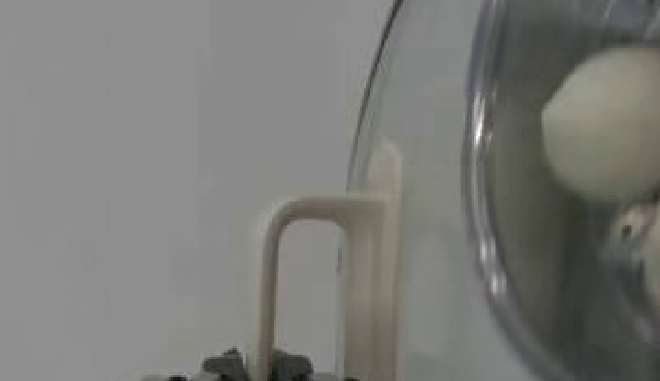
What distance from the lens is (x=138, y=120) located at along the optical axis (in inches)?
20.83

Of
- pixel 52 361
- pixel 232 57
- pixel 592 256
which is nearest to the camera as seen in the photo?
pixel 592 256

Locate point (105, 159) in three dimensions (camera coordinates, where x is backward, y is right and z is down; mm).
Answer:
(-520, -201, -28)

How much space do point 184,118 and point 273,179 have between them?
0.097m

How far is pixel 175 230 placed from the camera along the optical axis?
1.733 feet

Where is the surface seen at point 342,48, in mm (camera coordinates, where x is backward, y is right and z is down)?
(-575, 10, -131)

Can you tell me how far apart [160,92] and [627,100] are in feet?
1.222

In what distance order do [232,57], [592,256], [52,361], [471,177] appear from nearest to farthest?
[592,256] < [471,177] < [52,361] < [232,57]

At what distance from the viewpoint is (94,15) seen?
52.8 cm

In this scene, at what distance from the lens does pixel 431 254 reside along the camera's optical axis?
1.905 ft

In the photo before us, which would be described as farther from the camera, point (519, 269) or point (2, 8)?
point (2, 8)

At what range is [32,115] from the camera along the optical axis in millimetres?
509

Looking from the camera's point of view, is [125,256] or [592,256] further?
[125,256]

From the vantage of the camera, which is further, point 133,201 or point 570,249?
point 133,201

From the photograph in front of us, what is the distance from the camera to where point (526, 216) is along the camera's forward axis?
1.109 ft

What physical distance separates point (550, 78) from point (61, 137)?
39.1cm

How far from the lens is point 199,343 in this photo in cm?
52.5

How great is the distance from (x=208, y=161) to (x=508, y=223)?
291mm

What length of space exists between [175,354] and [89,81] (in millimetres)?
256

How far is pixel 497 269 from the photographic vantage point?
0.318 metres

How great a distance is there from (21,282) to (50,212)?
67 millimetres

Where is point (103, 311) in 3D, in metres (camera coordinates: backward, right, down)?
(-0.509, -0.200, 0.107)

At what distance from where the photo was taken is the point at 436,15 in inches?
23.51
